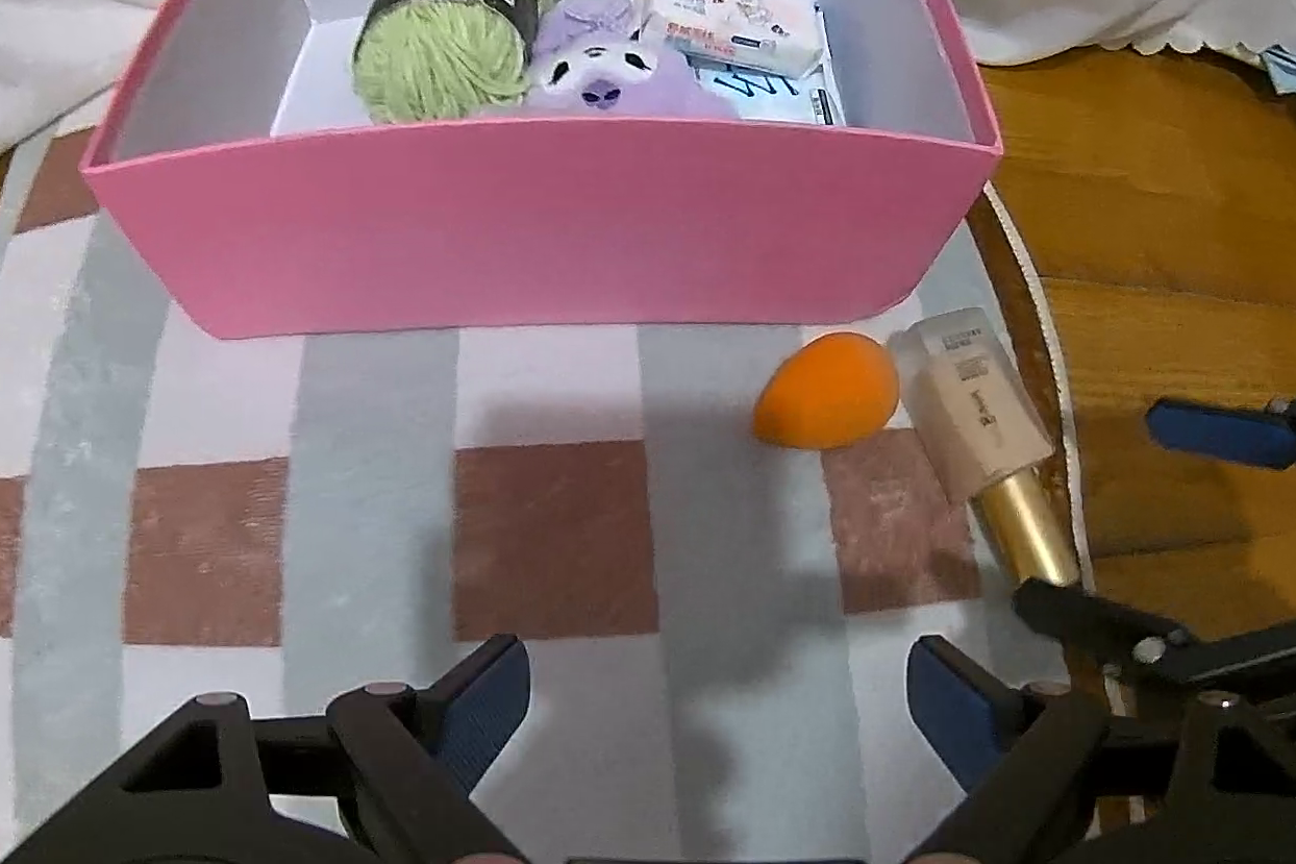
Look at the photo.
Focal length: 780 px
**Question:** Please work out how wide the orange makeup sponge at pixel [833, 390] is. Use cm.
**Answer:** 4.7 cm

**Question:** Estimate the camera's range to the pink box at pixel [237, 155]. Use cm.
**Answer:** 17.3 cm

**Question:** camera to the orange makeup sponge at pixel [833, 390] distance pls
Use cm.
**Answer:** 25.9 cm

